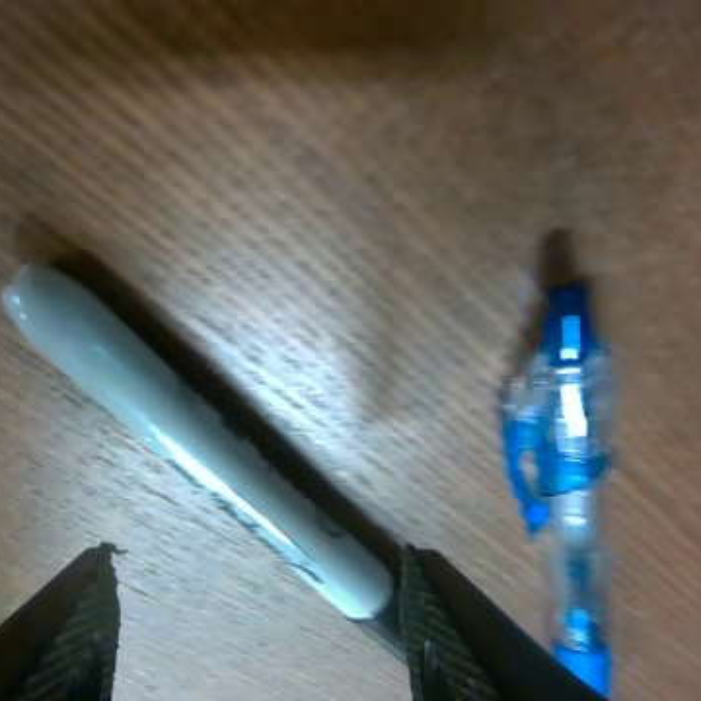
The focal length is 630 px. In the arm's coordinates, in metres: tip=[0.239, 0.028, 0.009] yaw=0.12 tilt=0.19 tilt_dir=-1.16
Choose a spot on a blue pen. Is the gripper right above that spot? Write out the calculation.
Blue pen: pixel (555, 400)
Where the gripper would land: (258, 516)
Offset right in the picture ≈ 0.045 m
Offset up in the picture ≈ 0.023 m
Picture right, in the arm's axes = (cos(yaw), sin(yaw)) = (cos(0.12), sin(0.12)) = (0.993, 0.120)
Picture up, in the arm's axes = (-sin(yaw), cos(yaw)) = (-0.120, 0.993)
Move = offset right × picture right + offset up × picture up = 0.045 × (0.993, 0.120) + 0.023 × (-0.120, 0.993) = (0.042, 0.028) m
Target = tip + move = (0.239, 0.028) + (0.042, 0.028) = (0.281, 0.056) m
Length of the move = √(0.042² + 0.028²) = 0.050 m
Lined up (within 0.02 m)? 0.050 ≥ 0.02, so no
